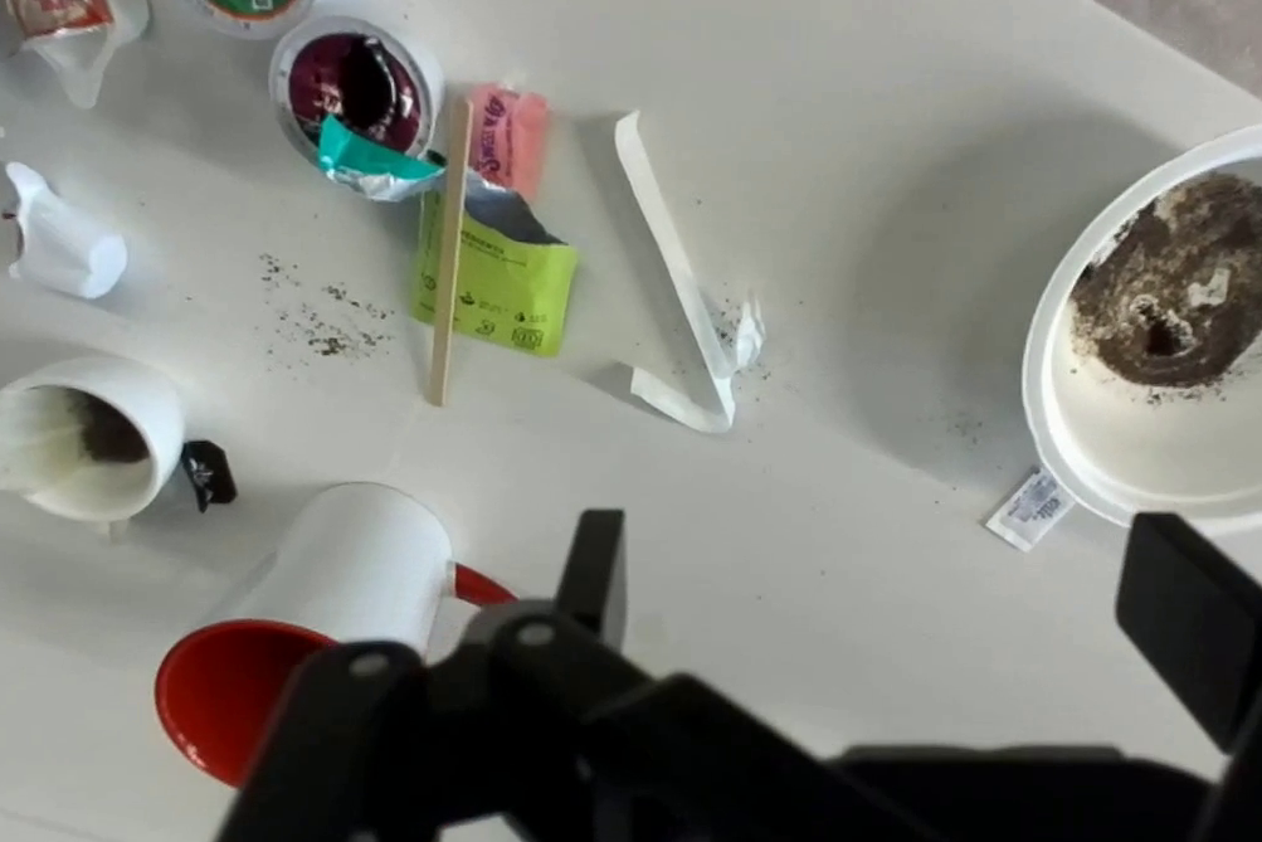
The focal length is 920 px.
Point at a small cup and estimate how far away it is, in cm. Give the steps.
Position in the image: (156, 404)
Endpoints: (42, 509), (106, 357)
Apparent size = sqrt((106 - 42)^2 + (509 - 357)^2) = 165 px
Actual size ≈ 6.5 cm
Depth = focal length * actual size / apparent size = 920 * 6.5 / 165 = 36.2 cm
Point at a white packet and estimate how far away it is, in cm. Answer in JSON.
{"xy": [671, 253], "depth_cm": 36.0}
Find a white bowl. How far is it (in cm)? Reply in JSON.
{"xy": [1048, 379], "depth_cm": 33.1}
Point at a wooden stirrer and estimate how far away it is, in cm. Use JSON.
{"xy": [448, 290], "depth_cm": 34.7}
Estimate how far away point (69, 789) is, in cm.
50.9
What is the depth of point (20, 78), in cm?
32.9
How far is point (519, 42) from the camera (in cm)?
32.4
